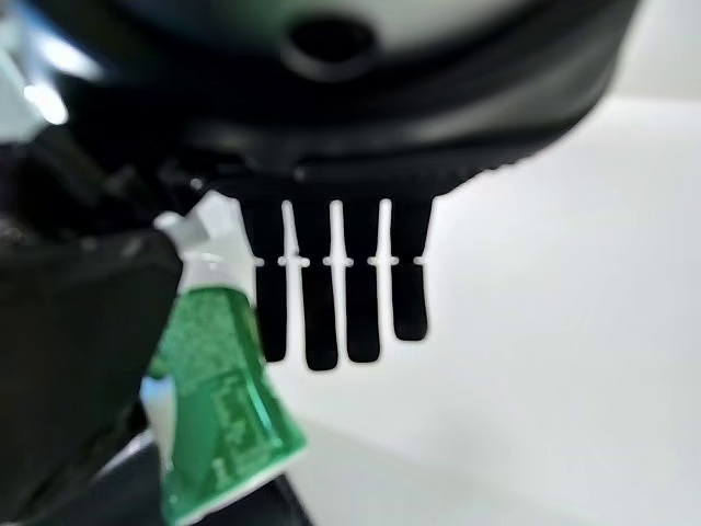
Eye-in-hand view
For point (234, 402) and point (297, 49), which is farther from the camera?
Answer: Point (234, 402)
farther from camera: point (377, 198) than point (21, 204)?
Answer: Yes
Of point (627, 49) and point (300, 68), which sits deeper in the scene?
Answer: Point (627, 49)
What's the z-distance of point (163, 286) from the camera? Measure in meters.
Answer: About 0.06 m
